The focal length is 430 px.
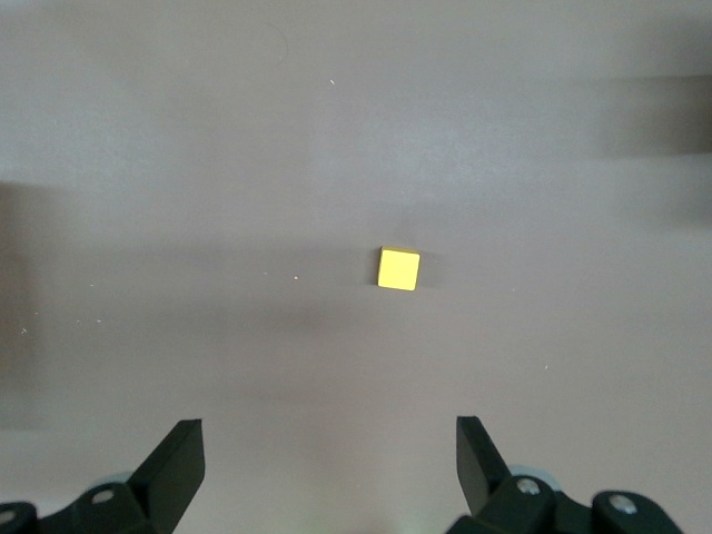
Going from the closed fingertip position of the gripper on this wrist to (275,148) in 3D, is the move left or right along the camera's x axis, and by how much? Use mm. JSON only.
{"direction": "left", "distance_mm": 105}

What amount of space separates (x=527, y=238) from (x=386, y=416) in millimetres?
338

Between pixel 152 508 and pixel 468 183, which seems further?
pixel 468 183

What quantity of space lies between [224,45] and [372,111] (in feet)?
0.72

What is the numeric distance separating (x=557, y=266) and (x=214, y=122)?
523 mm

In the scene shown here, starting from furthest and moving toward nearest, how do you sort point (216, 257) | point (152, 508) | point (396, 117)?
point (216, 257)
point (396, 117)
point (152, 508)

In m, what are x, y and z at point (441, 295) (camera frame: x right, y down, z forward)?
(0.119, 0.038, 0.624)

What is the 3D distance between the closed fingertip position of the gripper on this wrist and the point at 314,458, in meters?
0.57

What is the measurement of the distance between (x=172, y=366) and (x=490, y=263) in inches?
19.83

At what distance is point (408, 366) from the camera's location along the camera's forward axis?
64.5 centimetres

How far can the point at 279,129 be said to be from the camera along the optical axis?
594mm

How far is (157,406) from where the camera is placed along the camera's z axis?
0.68 meters

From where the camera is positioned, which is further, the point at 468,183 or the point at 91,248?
the point at 91,248

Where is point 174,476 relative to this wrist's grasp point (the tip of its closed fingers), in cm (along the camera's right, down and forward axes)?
(-4.5, 0.3, -3.4)

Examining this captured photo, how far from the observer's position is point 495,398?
2.123 ft

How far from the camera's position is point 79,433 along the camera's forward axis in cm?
69.4

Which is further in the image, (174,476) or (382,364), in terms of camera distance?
(382,364)

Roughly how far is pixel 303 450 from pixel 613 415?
1.566 feet

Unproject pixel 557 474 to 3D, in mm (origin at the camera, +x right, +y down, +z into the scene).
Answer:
(310, 320, 664)

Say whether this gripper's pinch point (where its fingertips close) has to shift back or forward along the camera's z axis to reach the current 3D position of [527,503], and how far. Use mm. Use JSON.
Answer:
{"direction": "back", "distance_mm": 65}

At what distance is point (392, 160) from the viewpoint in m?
0.59

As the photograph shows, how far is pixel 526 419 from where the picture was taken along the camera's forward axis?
650mm

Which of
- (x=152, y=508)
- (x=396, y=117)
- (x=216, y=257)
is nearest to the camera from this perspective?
(x=152, y=508)

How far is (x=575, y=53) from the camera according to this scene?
0.56m

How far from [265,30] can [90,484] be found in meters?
0.76

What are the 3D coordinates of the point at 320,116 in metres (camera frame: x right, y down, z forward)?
(-0.052, -0.209, 0.588)

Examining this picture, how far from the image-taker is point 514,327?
2.055 ft
